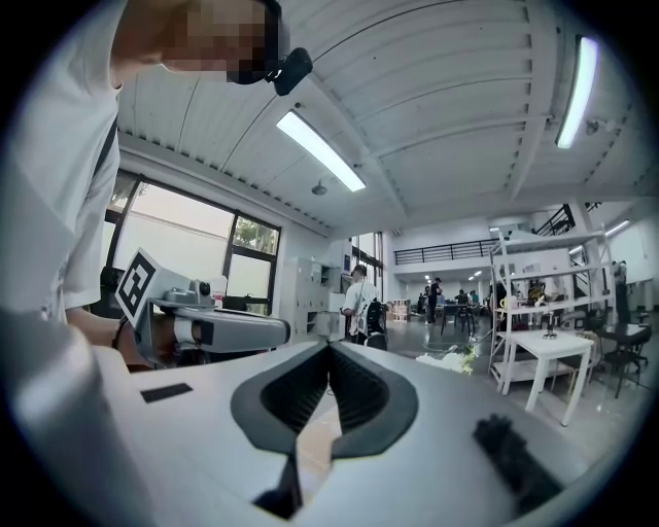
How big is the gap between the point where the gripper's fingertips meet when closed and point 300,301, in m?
2.562

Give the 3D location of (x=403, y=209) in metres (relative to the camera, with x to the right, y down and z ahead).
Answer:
(1.238, -0.967, 2.471)

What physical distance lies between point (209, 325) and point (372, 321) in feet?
5.784

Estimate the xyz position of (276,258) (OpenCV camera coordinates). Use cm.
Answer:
(-109.9, -12.5, 298.9)

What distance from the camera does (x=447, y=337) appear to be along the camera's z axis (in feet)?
9.579

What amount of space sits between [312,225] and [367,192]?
56.37 inches

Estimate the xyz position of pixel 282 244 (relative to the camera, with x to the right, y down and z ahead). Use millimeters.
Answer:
(-969, -410, 2973)

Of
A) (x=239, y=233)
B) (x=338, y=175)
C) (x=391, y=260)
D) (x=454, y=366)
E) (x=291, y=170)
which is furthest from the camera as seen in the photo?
(x=391, y=260)

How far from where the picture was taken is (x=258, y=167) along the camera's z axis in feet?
6.192

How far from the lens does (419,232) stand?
4579 millimetres

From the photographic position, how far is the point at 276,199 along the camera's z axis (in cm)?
266.0

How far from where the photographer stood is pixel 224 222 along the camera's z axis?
2311mm

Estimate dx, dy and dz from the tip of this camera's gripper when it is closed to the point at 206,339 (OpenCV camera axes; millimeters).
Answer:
(-107, 15, 5)

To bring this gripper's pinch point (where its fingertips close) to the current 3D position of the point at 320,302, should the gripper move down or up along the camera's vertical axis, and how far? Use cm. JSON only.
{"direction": "down", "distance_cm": 66.2}

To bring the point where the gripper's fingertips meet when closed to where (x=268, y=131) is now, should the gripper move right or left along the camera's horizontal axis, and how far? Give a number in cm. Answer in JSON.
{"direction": "left", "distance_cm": 70.3}

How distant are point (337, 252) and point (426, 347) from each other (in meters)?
3.038

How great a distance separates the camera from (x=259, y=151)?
1.628m

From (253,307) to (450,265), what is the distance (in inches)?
203.37

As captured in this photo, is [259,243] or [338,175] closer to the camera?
[338,175]

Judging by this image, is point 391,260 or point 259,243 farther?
point 391,260

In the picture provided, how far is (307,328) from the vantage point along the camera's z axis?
2.699 meters

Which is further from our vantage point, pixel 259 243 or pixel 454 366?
pixel 259 243

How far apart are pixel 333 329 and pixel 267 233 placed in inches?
91.78

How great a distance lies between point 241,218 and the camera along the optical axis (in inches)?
98.83

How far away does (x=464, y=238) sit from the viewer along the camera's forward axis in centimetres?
379.7

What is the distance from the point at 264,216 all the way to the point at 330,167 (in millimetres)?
1727

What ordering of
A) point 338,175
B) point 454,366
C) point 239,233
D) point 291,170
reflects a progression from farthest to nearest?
1. point 239,233
2. point 291,170
3. point 338,175
4. point 454,366
